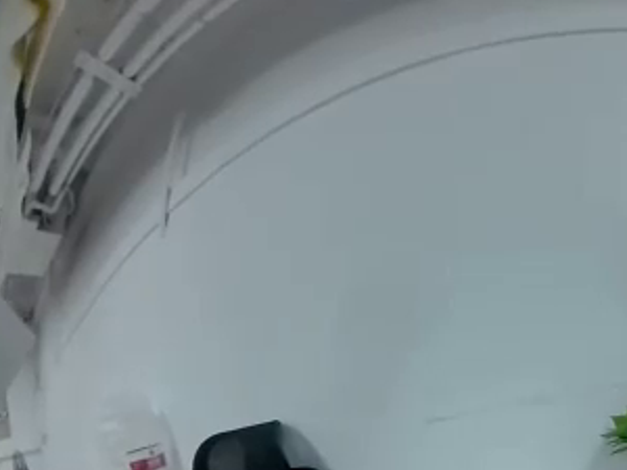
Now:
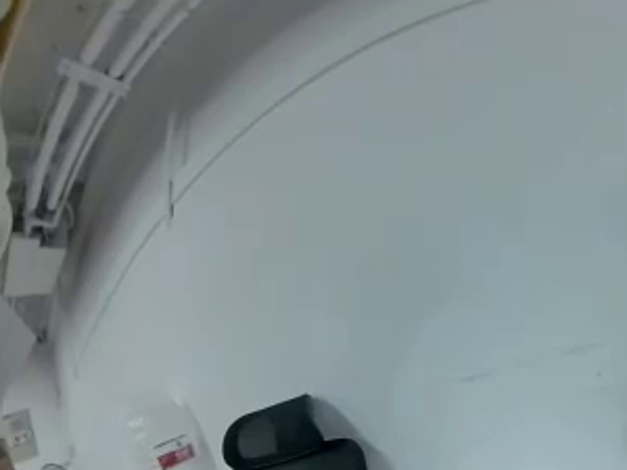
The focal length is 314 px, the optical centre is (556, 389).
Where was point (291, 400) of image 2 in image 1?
[262, 424]
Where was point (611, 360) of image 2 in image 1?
[569, 411]
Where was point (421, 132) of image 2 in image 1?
[405, 177]
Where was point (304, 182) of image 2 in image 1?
[292, 213]
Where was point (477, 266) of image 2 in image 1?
[447, 313]
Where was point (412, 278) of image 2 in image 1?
[385, 319]
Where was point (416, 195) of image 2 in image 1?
[396, 239]
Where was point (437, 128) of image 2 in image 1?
[421, 175]
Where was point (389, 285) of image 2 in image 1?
[363, 323]
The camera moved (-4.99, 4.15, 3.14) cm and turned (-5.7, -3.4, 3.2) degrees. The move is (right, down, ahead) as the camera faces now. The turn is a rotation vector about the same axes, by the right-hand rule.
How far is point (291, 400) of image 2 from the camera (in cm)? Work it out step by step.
In image 1: (262, 424)
Lens distortion: too large to triangulate
Depth by eye ≈ 74.4 cm
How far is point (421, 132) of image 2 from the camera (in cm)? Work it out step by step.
In image 1: (405, 177)
Lens distortion: too large to triangulate
Depth by eye ≈ 62.8 cm
